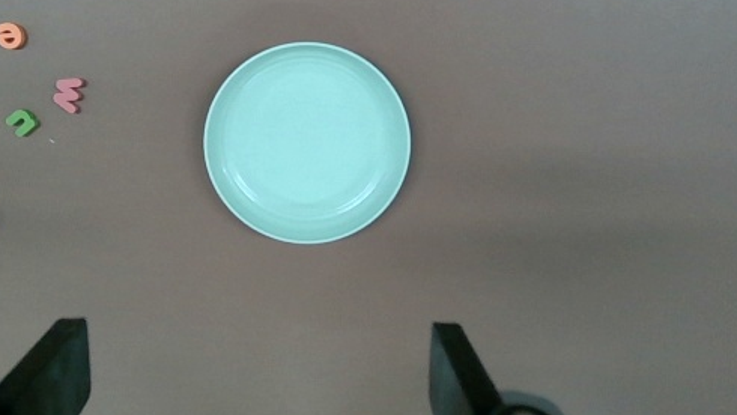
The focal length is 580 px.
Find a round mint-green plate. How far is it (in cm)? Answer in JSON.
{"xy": [307, 125], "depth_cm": 57.5}
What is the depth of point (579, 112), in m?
0.569
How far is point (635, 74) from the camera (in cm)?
56.1
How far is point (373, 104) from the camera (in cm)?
56.5
